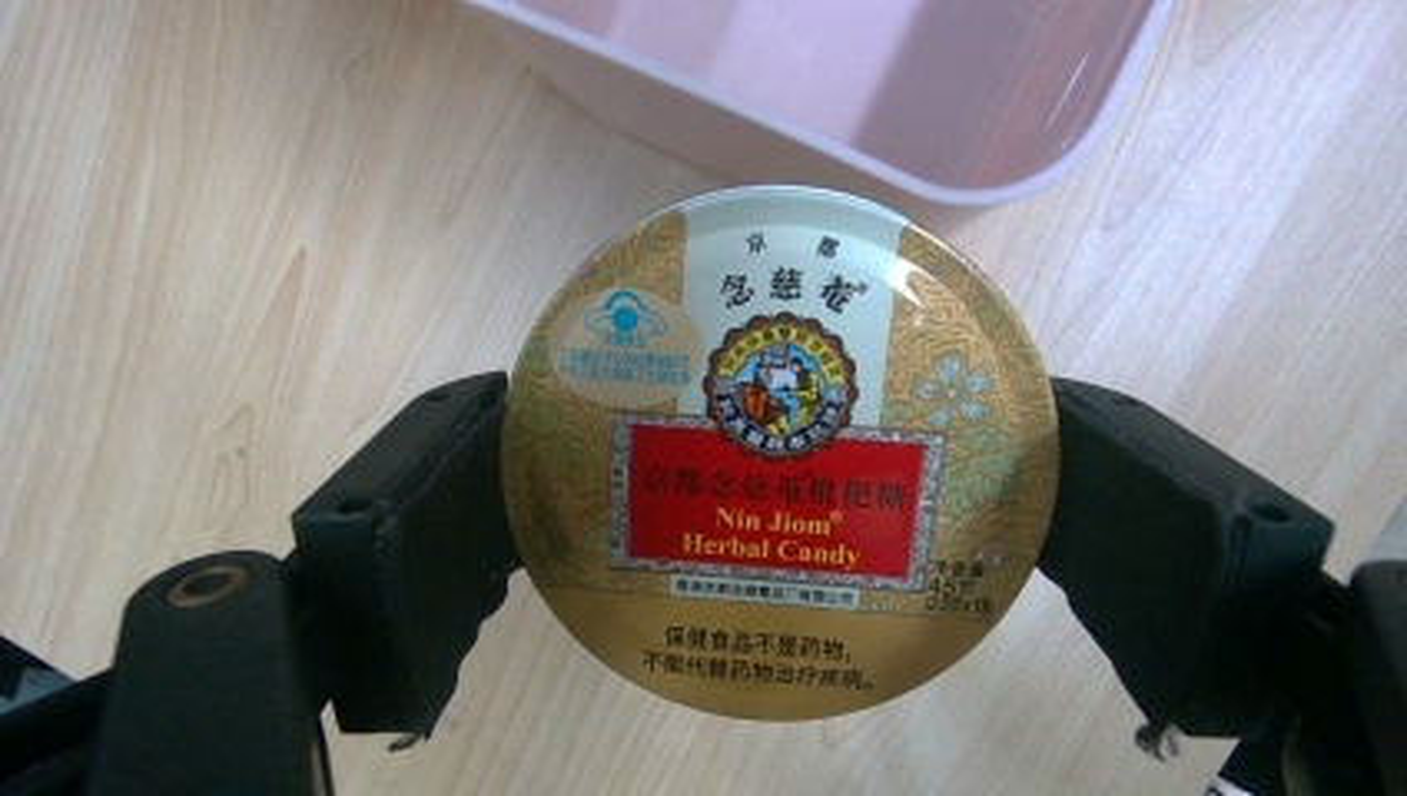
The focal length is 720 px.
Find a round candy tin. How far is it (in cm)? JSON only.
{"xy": [778, 432], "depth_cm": 8.4}
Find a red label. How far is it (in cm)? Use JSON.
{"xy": [725, 505], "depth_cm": 8.7}
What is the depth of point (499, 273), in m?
0.28
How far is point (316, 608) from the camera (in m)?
0.07
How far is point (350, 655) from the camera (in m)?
0.07
